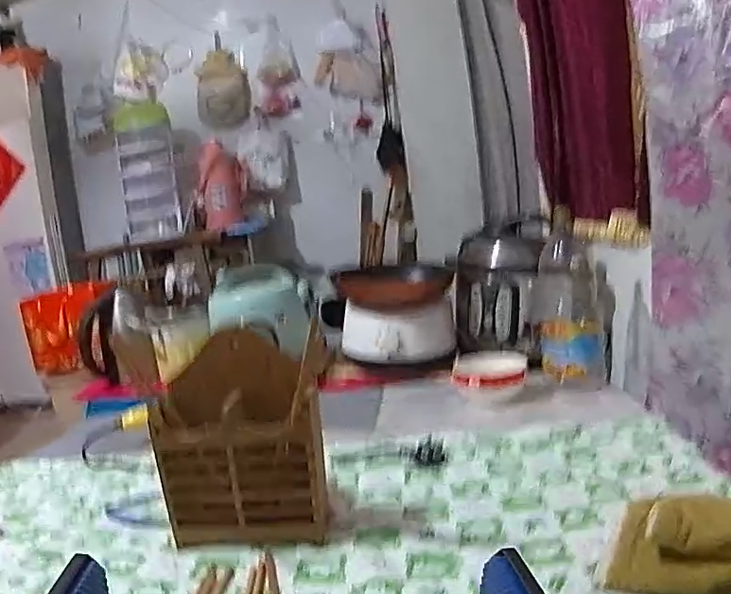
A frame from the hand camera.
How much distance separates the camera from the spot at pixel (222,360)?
I'd estimate 527 millimeters.
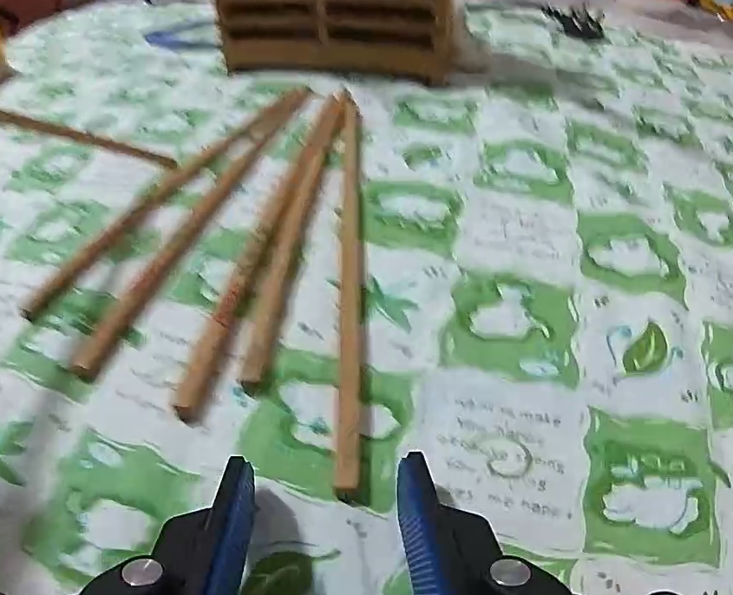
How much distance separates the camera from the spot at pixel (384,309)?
I'd estimate 170 millimeters.
